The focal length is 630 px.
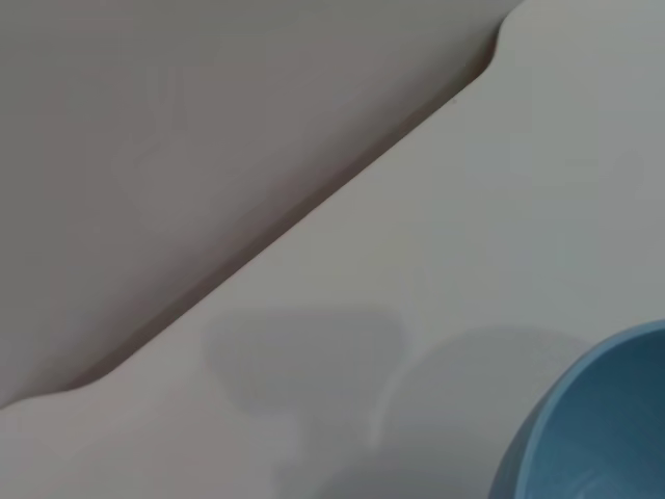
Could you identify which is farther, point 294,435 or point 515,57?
point 515,57

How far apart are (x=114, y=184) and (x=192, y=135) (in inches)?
1.71

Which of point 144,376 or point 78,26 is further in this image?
point 144,376

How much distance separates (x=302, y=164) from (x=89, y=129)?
0.152 m

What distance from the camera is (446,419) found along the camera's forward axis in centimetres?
31.7

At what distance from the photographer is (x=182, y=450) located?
1.059ft

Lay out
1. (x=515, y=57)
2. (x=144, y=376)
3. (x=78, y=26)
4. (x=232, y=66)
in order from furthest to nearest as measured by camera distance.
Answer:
(x=515, y=57), (x=144, y=376), (x=232, y=66), (x=78, y=26)

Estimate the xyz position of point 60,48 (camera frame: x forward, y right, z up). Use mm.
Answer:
(229, -95, 73)

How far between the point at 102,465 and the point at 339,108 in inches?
9.22

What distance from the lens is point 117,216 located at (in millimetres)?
308

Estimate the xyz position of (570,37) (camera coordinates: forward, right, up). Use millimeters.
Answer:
(431, 165, 145)

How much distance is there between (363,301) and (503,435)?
99 millimetres

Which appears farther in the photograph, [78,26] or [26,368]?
[26,368]

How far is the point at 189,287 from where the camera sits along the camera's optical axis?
0.390 m

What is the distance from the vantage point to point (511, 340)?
0.334m

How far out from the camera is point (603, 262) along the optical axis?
350 mm

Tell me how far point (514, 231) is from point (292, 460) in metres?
0.177

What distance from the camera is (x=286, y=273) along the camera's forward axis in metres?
0.366

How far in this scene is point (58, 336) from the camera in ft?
1.110

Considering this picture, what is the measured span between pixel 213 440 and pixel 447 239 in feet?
0.555

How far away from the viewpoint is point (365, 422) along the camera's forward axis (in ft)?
1.052

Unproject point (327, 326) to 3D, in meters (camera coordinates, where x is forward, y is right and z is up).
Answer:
(0.348, 0.001, -0.041)

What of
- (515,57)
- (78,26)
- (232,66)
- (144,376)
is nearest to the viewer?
(78,26)
